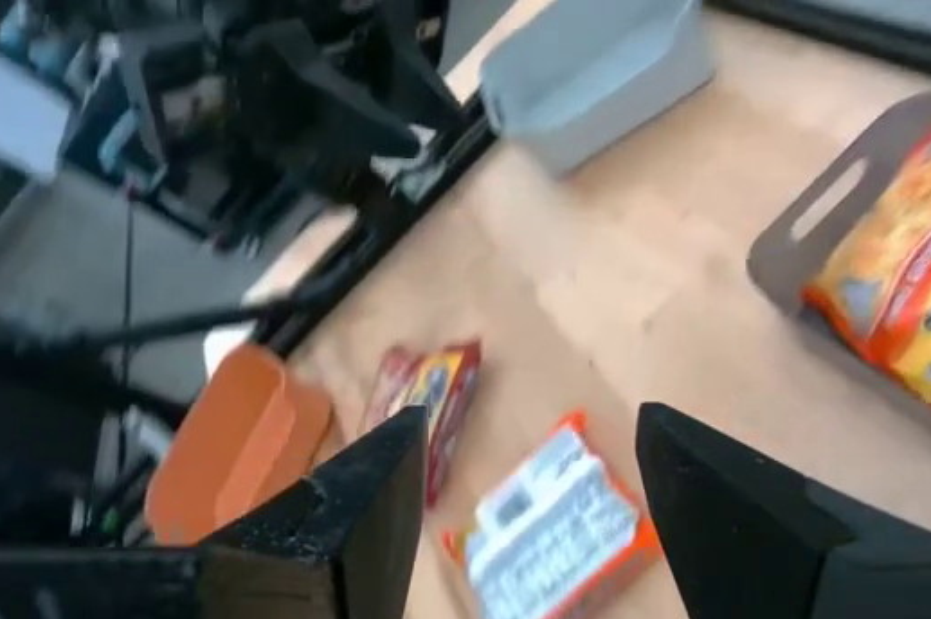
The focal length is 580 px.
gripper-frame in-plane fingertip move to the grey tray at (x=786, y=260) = right 17.4 centimeters, down 2.6 centimeters
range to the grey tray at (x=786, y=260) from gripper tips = 29.6 centimeters
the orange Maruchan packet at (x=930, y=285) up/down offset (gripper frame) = down 2.7 centimeters
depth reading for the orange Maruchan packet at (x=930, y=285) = 29.4 centimeters
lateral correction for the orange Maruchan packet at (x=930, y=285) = right
